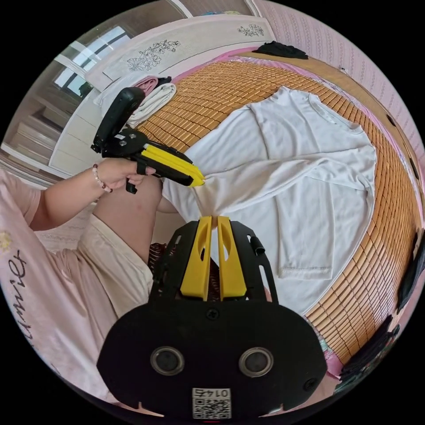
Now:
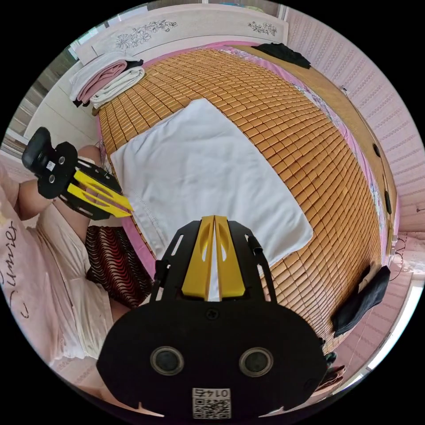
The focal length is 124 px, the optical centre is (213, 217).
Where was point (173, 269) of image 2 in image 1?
on the gripper
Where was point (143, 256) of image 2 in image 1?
hidden
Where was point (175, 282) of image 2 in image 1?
on the gripper
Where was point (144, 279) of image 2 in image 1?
hidden
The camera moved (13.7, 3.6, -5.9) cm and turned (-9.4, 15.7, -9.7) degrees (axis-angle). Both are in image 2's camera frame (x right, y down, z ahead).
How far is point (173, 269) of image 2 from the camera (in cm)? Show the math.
Match in image 1: it moves with the camera, so can't triangulate
Estimated depth ≈ 6.8 cm
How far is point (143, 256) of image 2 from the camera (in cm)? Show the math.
Match in image 1: hidden, so can't triangulate
Estimated depth ≈ 27.1 cm
